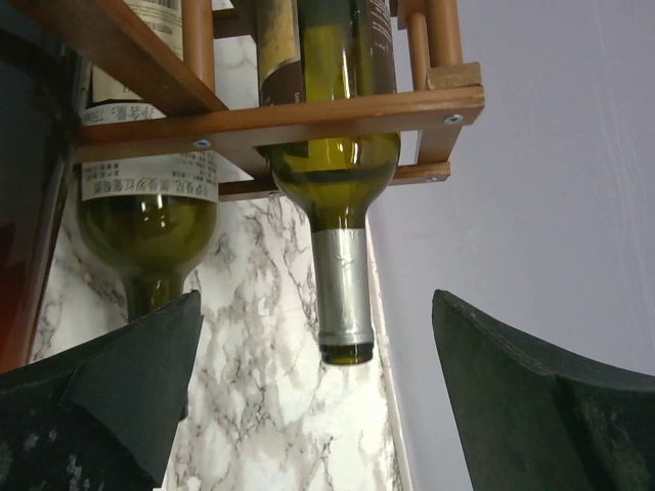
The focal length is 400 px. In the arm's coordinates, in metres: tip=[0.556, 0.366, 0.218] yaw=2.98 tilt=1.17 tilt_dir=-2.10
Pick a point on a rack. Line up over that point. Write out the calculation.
Rack: at (103, 30)
Where the gripper would land: (154, 310)
Error right in the picture: about -0.076 m
Error up in the picture: about 0.071 m
Picture right, in the arm's axes = (cos(yaw), sin(yaw)) = (cos(2.98), sin(2.98)) = (-0.987, 0.161)
Picture up, in the arm's axes = (-sin(yaw), cos(yaw)) = (-0.161, -0.987)
Move = error right * picture right + error up * picture up = -0.076 * (-0.987, 0.161) + 0.071 * (-0.161, -0.987) = (0.064, -0.082) m
Goal = tip + move = (0.556, 0.366) + (0.064, -0.082) = (0.620, 0.284) m
Distance to move = sqrt(0.064^2 + (-0.082)^2) = 0.104 m
Lined up before the move (within 0.02 m)? 0.104 >= 0.02, so no
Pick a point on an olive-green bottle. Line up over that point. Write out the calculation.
Olive-green bottle: at (148, 209)
Where the gripper would land: (154, 310)
Error right in the picture: about -0.038 m
Error up in the picture: about 0.046 m
Picture right, in the arm's axes = (cos(yaw), sin(yaw)) = (cos(2.98), sin(2.98)) = (-0.987, 0.161)
Picture up, in the arm's axes = (-sin(yaw), cos(yaw)) = (-0.161, -0.987)
Move = error right * picture right + error up * picture up = -0.038 * (-0.987, 0.161) + 0.046 * (-0.161, -0.987) = (0.030, -0.052) m
Goal = tip + move = (0.556, 0.366) + (0.030, -0.052) = (0.586, 0.314) m
Distance to move = sqrt(0.030^2 + (-0.052)^2) = 0.060 m
Lined up before the move (within 0.02 m)? 0.060 >= 0.02, so no
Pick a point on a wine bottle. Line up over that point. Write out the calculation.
Wine bottle: at (323, 50)
Where the gripper would land: (154, 310)
Error right in the picture: about 0.018 m
Error up in the picture: about 0.119 m
Picture right, in the arm's axes = (cos(yaw), sin(yaw)) = (cos(2.98), sin(2.98)) = (-0.987, 0.161)
Picture up, in the arm's axes = (-sin(yaw), cos(yaw)) = (-0.161, -0.987)
Move = error right * picture right + error up * picture up = 0.018 * (-0.987, 0.161) + 0.119 * (-0.161, -0.987) = (-0.037, -0.115) m
Goal = tip + move = (0.556, 0.366) + (-0.037, -0.115) = (0.519, 0.251) m
Distance to move = sqrt((-0.037)^2 + (-0.115)^2) = 0.121 m
Lined up before the move (within 0.02 m)? 0.121 >= 0.02, so no
